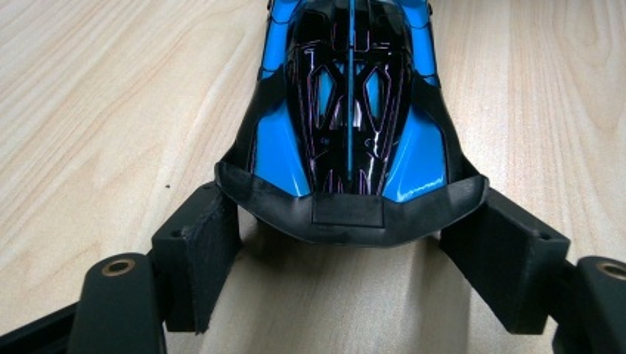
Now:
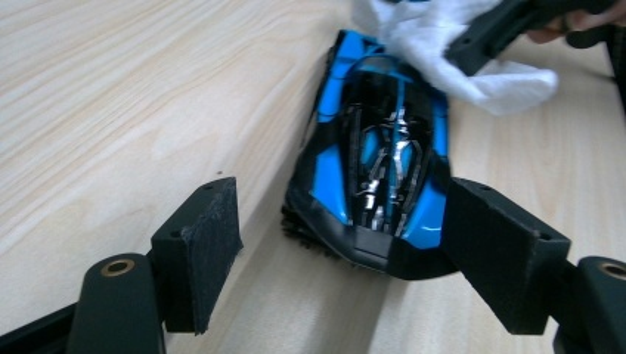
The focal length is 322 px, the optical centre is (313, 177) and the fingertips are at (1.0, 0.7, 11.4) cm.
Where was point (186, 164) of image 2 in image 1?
[131, 185]
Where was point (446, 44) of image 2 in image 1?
out of view
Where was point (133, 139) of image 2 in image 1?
[73, 172]
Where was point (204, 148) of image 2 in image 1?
[149, 162]
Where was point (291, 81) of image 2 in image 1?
[242, 55]
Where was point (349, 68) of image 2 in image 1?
[295, 6]
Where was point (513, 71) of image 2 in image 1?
out of view
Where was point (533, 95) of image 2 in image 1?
out of view
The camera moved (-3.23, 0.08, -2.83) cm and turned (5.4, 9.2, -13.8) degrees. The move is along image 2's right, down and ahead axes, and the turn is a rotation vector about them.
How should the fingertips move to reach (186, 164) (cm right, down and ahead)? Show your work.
In image 1: (131, 185)
Lens distortion: small
Corrected for the turn = (131, 185) rotated by (-5.4, -9.2, 13.8) degrees = (56, 162)
Disparity in x = 56 - 186 = -130 px
Pixels from centre = 56 - 313 = -257 px
Depth = (focal length × move right - pixels from centre × move ahead) / disparity = (322 × (-3.23) - (-257) × (-2.83)) / (-130) = (-1040.06 - 727.31) / (-130) = -1767.37 / (-130) = 13.6 cm
Right of the camera = (x - centre x) × depth / focal length = (186 - 313) × 13.6 / 322 = -5.4 cm
Down from the camera = (y - centre y) × depth / focal length = (164 - 177) × 13.6 / 322 = -0.5 cm
Offset = (right, down, depth) - fingertips = (-5.4, -0.5, 13.6) - (1.0, 0.7, 11.4) = (-6.4, -1.2, 2.2) cm
Would closing now pinch that exact spot? no
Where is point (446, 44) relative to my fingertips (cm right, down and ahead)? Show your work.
In image 1: out of view, so can't triangulate
Depth ≈ 14.2 cm
Right of the camera = (x - centre x) × depth / focal length = (446 - 313) × 14.2 / 322 = 5.9 cm
Down from the camera = (y - centre y) × depth / focal length = (44 - 177) × 14.2 / 322 = -5.9 cm
Offset = (right, down, depth) - fingertips = (5.9, -5.9, 14.2) - (1.0, 0.7, 11.4) = (4.9, -6.6, 2.8) cm
Would closing now pinch that exact spot? no
